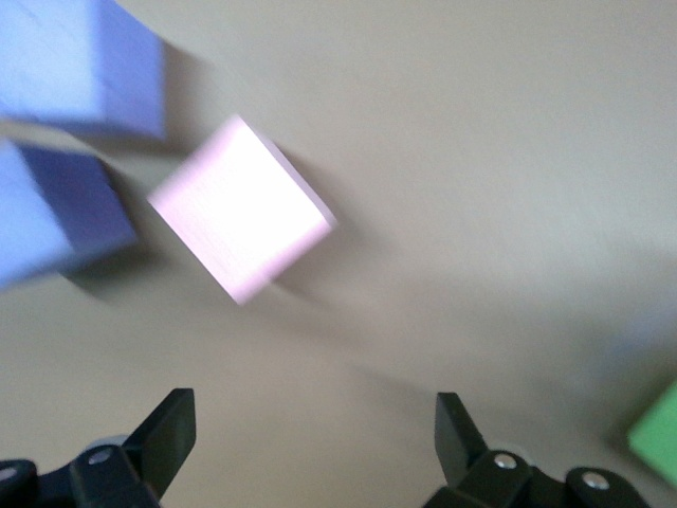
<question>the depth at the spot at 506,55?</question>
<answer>About 0.233 metres</answer>
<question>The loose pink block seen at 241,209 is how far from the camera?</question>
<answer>About 0.190 metres</answer>
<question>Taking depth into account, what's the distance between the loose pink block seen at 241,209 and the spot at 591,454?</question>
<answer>About 0.267 metres</answer>
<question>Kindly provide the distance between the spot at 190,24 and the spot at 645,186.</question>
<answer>About 0.284 metres</answer>
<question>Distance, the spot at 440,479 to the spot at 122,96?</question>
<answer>About 0.296 metres</answer>
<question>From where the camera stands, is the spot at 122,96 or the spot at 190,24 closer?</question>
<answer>The spot at 122,96</answer>
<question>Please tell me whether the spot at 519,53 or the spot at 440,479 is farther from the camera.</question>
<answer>The spot at 440,479</answer>
